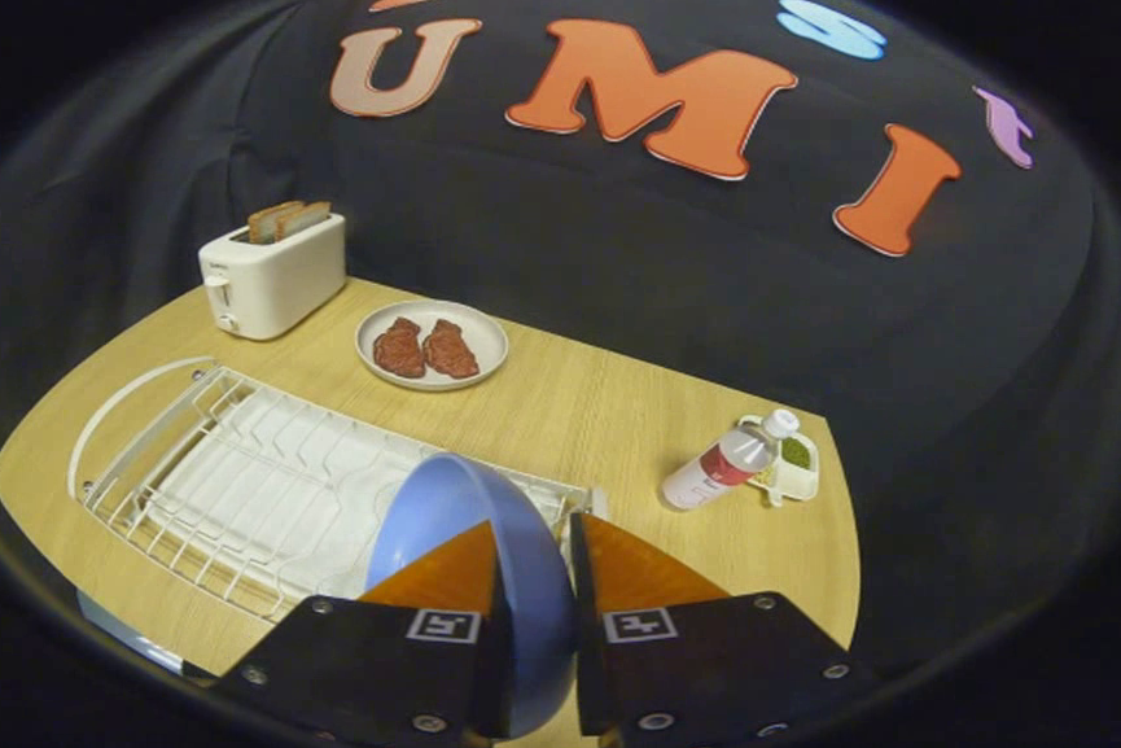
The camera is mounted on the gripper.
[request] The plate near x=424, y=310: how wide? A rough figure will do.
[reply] 20cm
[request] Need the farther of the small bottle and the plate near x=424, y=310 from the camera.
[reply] The plate
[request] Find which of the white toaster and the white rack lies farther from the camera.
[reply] The white toaster
